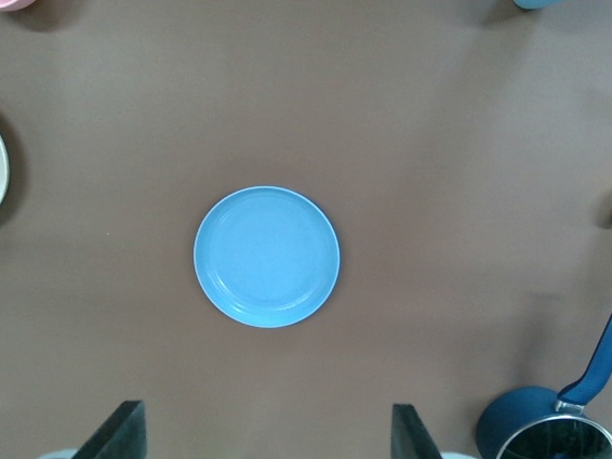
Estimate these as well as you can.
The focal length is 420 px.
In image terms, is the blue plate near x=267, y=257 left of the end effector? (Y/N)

Y

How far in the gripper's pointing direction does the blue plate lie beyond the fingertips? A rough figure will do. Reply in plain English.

Moving straight along its axis, the tool tip reaches the level of the blue plate after 429 millimetres.

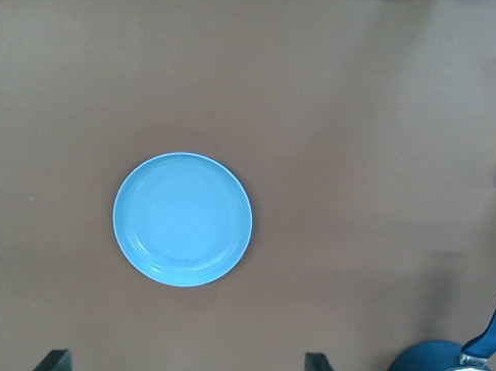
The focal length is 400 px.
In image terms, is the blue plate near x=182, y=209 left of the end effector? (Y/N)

Y

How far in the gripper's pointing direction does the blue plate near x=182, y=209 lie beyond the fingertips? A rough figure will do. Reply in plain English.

Moving straight along its axis, the tool tip reaches the level of the blue plate near x=182, y=209 after 420 millimetres.

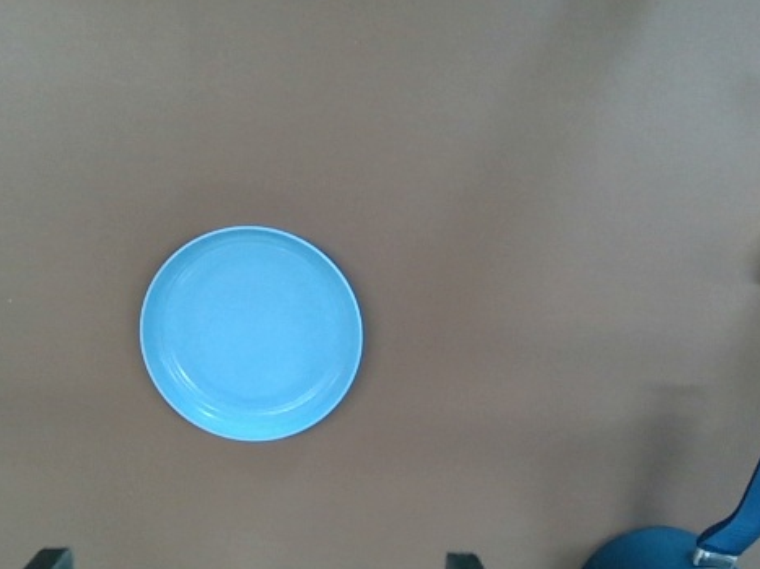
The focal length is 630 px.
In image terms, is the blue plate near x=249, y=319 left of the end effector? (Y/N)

Y

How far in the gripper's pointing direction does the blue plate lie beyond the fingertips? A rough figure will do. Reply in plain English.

Moving straight along its axis, the tool tip reaches the level of the blue plate after 419 millimetres.

